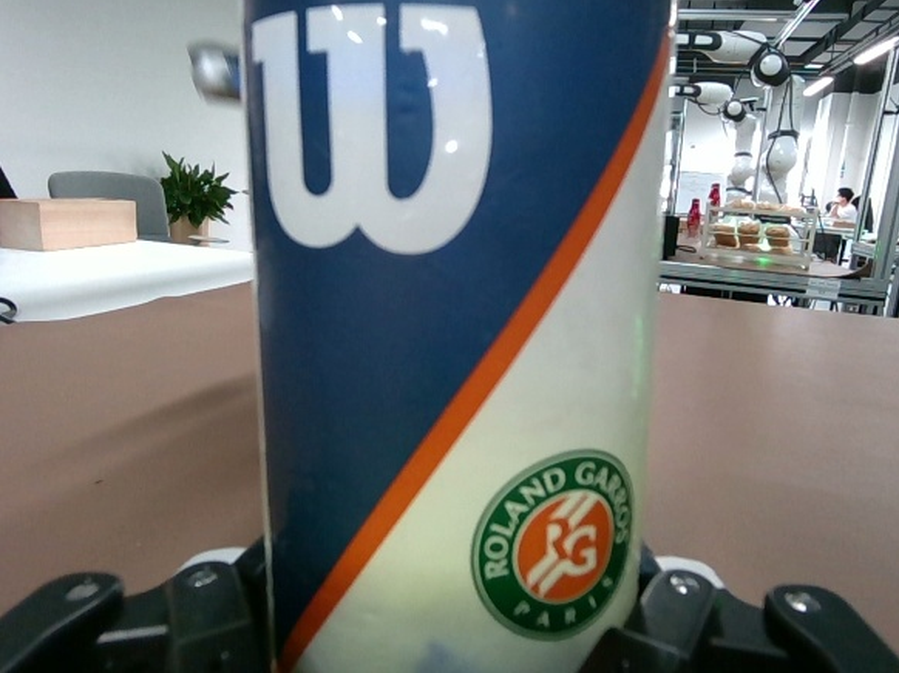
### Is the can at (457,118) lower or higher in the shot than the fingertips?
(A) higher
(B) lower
(A) higher

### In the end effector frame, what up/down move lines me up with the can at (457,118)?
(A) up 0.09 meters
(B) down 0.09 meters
(A) up 0.09 meters

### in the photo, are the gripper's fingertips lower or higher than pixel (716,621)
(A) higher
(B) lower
(A) higher

